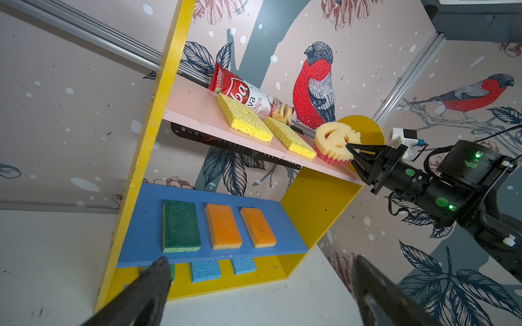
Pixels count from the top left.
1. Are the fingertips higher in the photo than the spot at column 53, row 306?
yes
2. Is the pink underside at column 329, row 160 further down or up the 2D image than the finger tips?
up
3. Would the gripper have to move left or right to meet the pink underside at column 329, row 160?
right
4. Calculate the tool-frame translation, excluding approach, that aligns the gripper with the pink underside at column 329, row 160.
16.3 cm right; 10.2 cm down
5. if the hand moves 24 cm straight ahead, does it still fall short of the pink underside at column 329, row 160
yes
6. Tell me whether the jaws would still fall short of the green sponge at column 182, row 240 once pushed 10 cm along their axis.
yes
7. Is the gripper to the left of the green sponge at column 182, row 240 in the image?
no
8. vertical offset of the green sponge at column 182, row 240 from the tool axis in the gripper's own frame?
21.6 cm down
